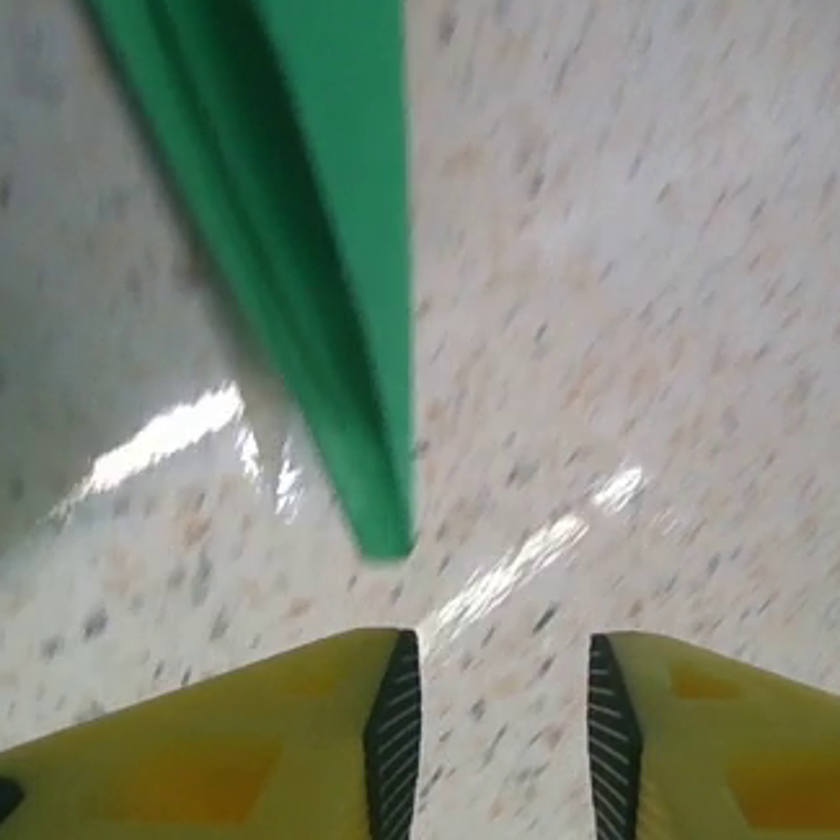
Operator: Which direction and how far sideways to align the fingertips with the paper seen at (285,76) in inches? Format: JSON Count right as positive.
Robot: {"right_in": -1.0}
Operator: wrist cam: the paper seen at (285,76) above or below the jaws' center line, how far
In inches, please. Format: JSON Count down as positive.
Robot: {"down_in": -1.8}
Operator: How much more must the gripper move forward for its fingers to be level with the paper seen at (285,76) in inches? Format: JSON
Robot: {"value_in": 1.6}
